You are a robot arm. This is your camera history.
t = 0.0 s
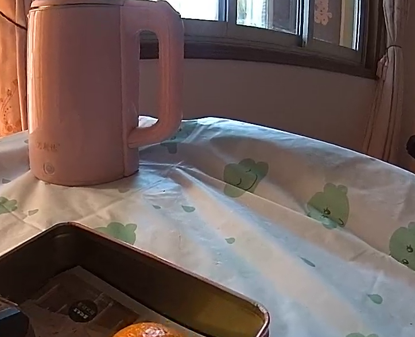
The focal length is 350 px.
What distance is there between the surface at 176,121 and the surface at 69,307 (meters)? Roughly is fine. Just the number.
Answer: 0.23
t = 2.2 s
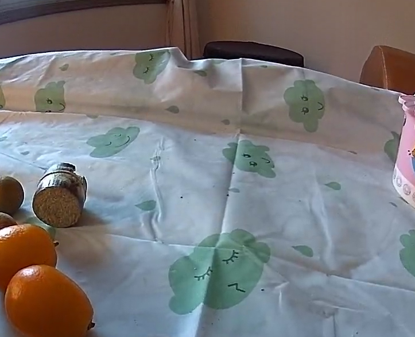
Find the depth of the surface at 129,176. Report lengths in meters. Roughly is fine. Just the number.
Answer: 0.26
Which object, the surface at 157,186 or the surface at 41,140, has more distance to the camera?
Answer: surface at 41,140
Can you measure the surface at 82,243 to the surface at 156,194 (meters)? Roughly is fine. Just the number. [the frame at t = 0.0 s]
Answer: 0.15
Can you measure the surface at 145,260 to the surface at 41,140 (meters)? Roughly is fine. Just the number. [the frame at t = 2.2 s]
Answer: 0.20
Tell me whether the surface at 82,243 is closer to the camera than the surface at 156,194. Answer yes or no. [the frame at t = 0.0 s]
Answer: yes
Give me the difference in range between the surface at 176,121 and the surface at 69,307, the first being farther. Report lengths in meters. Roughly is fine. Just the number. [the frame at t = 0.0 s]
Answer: 0.18
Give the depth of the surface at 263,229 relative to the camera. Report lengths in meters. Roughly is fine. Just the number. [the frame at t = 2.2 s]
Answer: 0.21
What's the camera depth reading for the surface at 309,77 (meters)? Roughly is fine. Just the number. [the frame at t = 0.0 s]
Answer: 1.69
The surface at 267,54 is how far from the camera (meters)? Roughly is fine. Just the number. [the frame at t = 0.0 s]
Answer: 1.48
